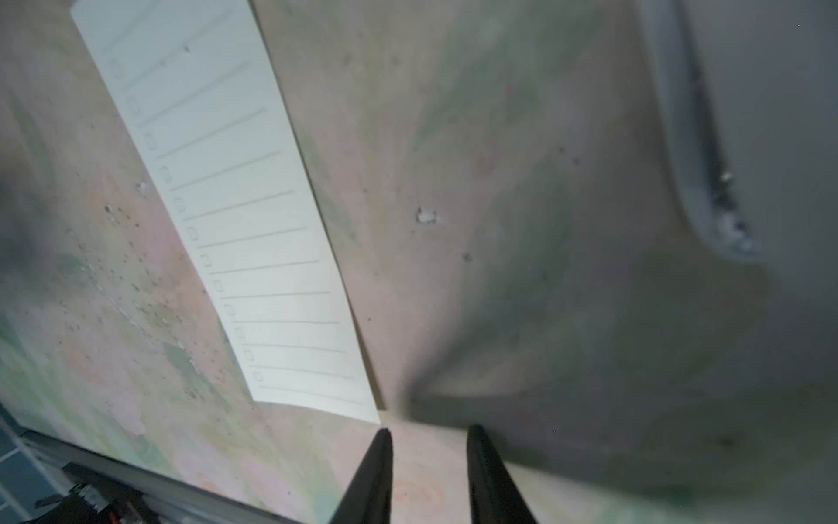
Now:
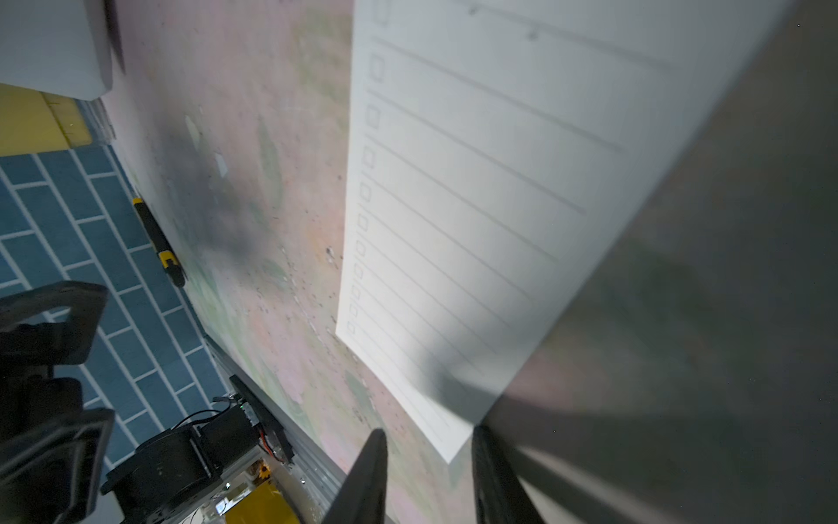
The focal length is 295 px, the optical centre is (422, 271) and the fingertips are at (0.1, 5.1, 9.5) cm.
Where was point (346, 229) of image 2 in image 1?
[115, 173]
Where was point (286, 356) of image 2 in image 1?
[112, 376]
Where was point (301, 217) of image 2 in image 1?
[75, 184]
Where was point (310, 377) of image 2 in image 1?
[140, 382]
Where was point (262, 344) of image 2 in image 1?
[86, 381]
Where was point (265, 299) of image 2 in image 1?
[71, 311]
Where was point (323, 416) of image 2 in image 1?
[167, 428]
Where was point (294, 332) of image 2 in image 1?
[110, 334]
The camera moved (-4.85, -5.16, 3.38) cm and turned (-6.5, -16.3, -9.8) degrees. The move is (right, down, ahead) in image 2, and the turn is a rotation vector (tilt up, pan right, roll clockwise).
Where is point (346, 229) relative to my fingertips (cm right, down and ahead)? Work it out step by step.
In image 1: (115, 173)
Lens distortion: small
With the camera's turn undone = (115, 173) rotated by (6.5, 16.3, 9.8) degrees = (262, 121)
Shift in y = 121 - 229 = -108 px
Pixels from centre = 121 - 271 = -150 px
Depth = (focal length * move down - pixels from centre * move ahead) / shift = (295 * (-5.16) - (-150) * 3.38) / (-108) = (-1522.2 - (-507)) / (-108) = -1015.2 / (-108) = 9.4 cm
Right of the camera = (x - centre x) * depth / focal length = (346 - 422) * 9.4 / 295 = -2.4 cm
Down from the camera = (y - centre y) * depth / focal length = (229 - 271) * 9.4 / 295 = -1.3 cm
Offset = (right, down, depth) - fingertips = (-2.4, -1.3, 9.4) - (0.1, 5.1, 9.5) = (-2.5, -6.4, -0.1) cm
Is that point where the fingertips would close? no
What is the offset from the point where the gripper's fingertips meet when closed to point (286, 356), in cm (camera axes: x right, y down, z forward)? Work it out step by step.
In image 1: (112, 376)
Lens distortion: small
With the camera's turn undone = (112, 376) rotated by (6.5, 16.3, 9.8) degrees = (248, 287)
Shift in y = 287 - 356 = -69 px
Pixels from centre = 287 - 271 = 16 px
Depth = (focal length * move down - pixels from centre * move ahead) / shift = (295 * (-5.16) - 16 * 3.38) / (-69) = (-1522.2 - 54.08) / (-69) = -1576.28 / (-69) = 22.8 cm
Right of the camera ~ -10.6 cm
Down from the camera ~ 6.2 cm
Offset = (right, down, depth) - fingertips = (-10.6, 6.2, 22.8) - (0.1, 5.1, 9.5) = (-10.7, 1.1, 13.3) cm
Is that point where the fingertips would close? no
